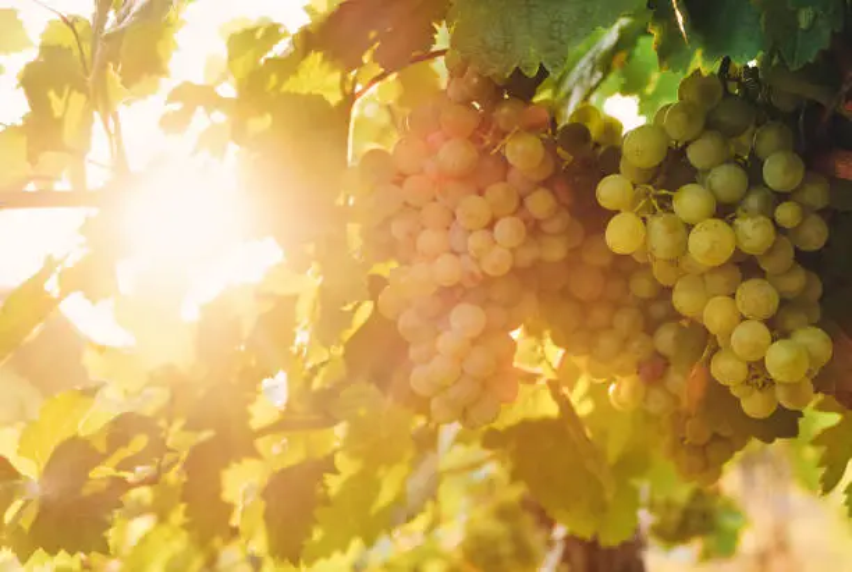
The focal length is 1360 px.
Input: Please compute the straight-line distance between the single grape near column 645, row 146 and the bunch of grapes near column 471, row 237.
Output: 8.0 cm.
Input: The spot at column 350, row 39 is less than 100 cm from camera, true?
Output: Yes.
Input: In this photo, does the spot at column 347, row 260 lie less than 30 cm from the point the shot was taken from?
Output: No.
Input: The spot at column 330, row 106 nearer to the lens than the green grape near column 712, row 242?
Output: No.
Input: In this photo, does the bunch of grapes near column 471, row 237 lie less than 100 cm from the point the shot was taken from?
Output: Yes.
Input: How far is the green grape near column 712, row 242 from the spot at column 347, row 260?
Output: 17.8 cm.
Input: What is the distance between the camera and the single grape near column 645, row 146?
Output: 51.8 cm.
